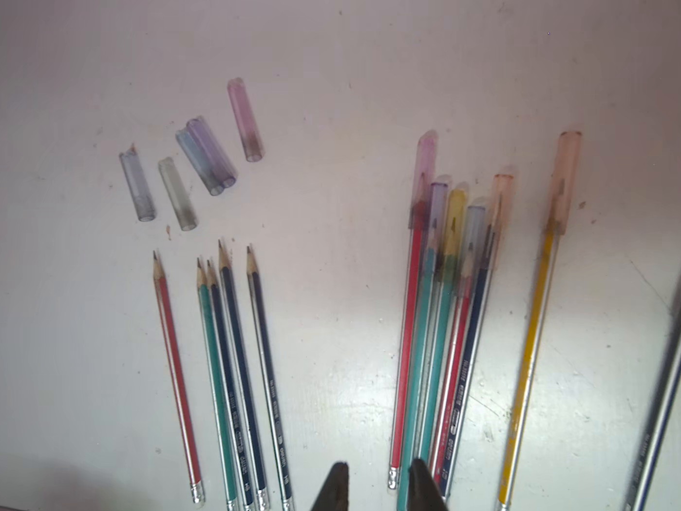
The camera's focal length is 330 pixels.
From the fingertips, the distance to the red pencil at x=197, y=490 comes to 23.9 cm.
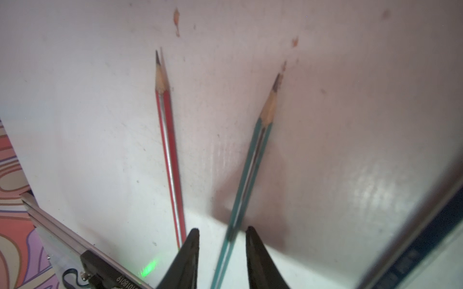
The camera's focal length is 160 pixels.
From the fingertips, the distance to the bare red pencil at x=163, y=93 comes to 8.6 cm.
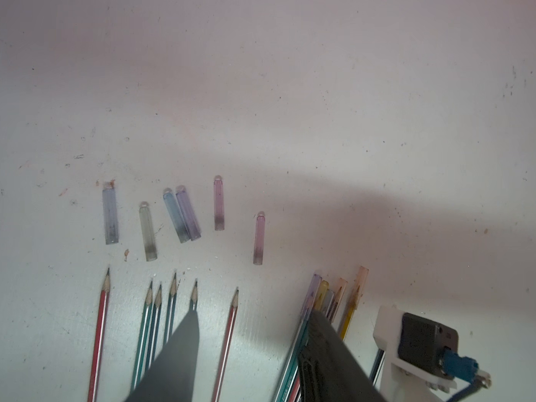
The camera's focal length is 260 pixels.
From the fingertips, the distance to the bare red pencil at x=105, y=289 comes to 19.6 cm.
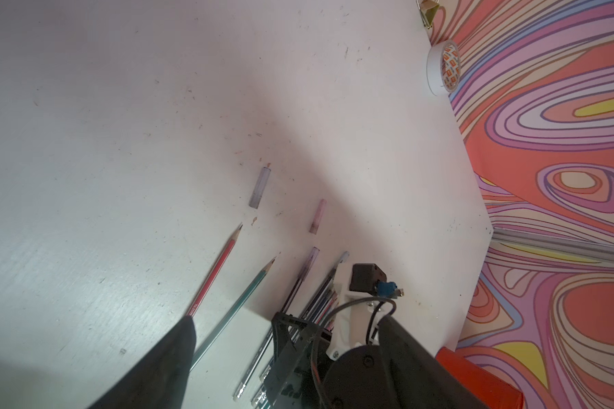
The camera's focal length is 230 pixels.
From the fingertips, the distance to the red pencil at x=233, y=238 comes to 16.8 cm.
